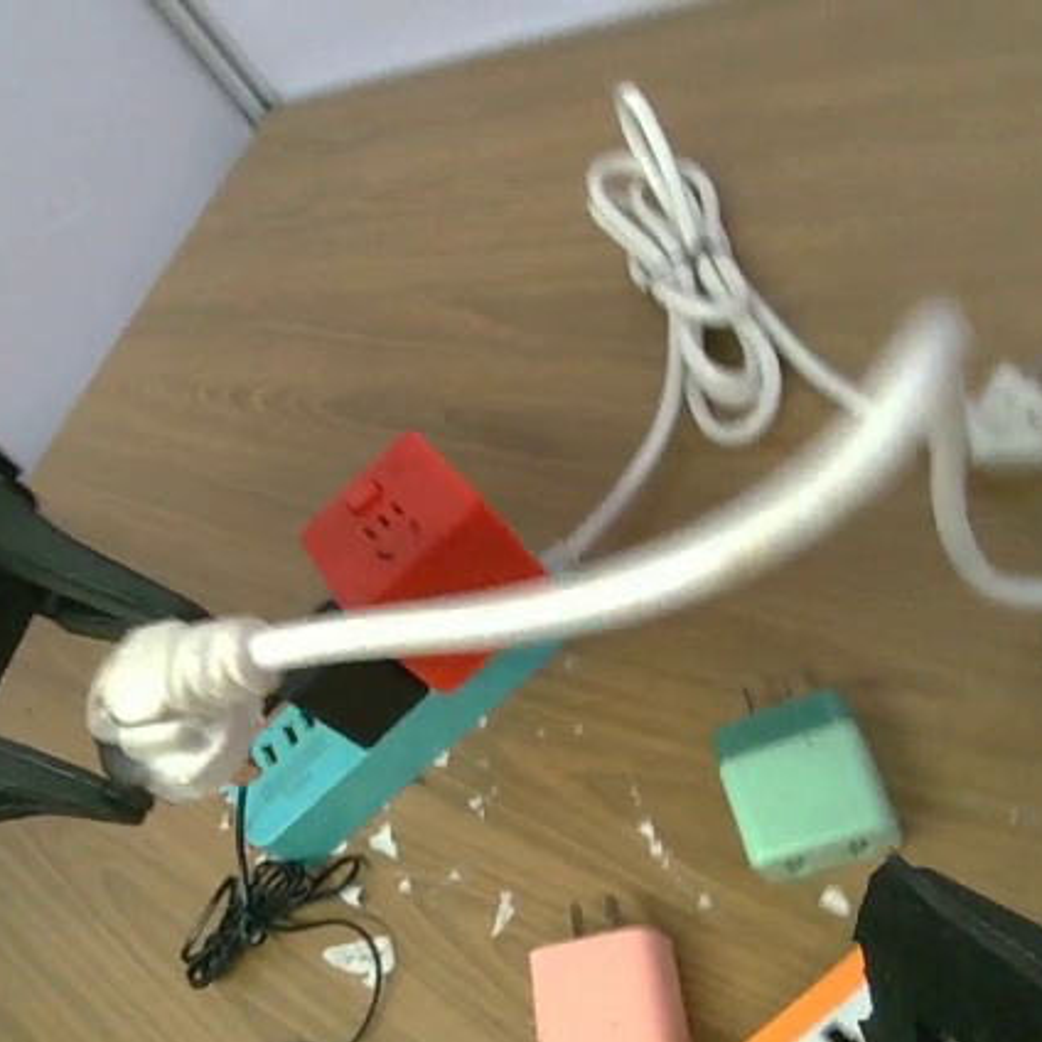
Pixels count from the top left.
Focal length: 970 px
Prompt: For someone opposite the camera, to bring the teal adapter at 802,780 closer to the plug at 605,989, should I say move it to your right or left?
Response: right

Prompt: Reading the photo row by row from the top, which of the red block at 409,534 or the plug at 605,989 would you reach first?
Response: the red block

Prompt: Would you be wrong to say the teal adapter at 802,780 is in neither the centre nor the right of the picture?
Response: yes

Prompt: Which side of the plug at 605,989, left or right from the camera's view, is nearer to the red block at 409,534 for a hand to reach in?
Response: left

